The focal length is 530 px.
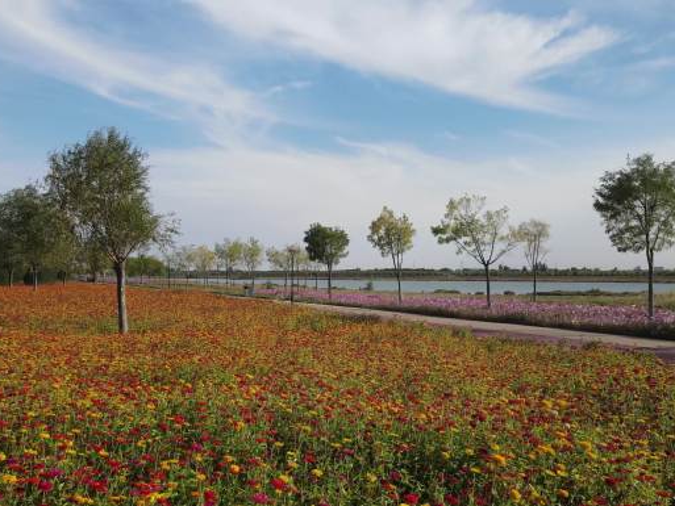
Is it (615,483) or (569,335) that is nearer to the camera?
(615,483)

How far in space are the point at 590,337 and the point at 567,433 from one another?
15.3 meters

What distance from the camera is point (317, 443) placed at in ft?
19.9

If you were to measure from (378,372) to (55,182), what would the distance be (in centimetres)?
1504

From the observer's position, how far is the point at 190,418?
6.68 m

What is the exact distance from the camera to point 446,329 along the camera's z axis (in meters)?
20.3

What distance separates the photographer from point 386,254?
141ft

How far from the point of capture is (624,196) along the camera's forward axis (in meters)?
25.0

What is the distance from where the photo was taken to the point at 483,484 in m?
5.05

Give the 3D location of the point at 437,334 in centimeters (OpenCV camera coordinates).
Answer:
(347, 284, 1836)

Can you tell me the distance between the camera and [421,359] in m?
12.4

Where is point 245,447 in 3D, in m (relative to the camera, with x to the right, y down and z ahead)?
(-0.98, 2.08, 5.58)

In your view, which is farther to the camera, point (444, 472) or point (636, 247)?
point (636, 247)

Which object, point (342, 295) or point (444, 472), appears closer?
point (444, 472)

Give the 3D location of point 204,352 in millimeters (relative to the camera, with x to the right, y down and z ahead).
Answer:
(-3071, 2311, 12069)

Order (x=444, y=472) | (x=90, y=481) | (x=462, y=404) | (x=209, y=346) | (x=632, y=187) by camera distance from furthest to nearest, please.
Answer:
(x=632, y=187) > (x=209, y=346) > (x=462, y=404) > (x=444, y=472) > (x=90, y=481)

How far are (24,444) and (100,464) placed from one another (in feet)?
2.96

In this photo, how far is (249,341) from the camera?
47.3ft

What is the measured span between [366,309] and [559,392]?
2524 cm

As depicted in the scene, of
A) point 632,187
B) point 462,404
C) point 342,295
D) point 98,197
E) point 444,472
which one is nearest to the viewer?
point 444,472

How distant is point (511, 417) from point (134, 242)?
16328mm

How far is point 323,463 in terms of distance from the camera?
5.63 m

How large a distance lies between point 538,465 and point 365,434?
193cm
